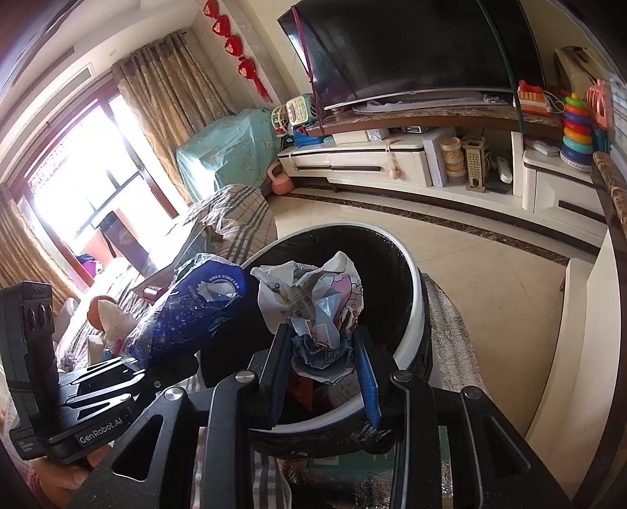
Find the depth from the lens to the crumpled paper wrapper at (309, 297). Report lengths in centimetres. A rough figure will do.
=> ~12cm.
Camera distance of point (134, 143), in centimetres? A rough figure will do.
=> ~173cm.
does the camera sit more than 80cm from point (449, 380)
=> No.
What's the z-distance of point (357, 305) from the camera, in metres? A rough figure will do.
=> ~0.12m.
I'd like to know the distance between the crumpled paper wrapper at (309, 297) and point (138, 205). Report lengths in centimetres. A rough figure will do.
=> ~414cm.
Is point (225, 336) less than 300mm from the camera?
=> Yes.
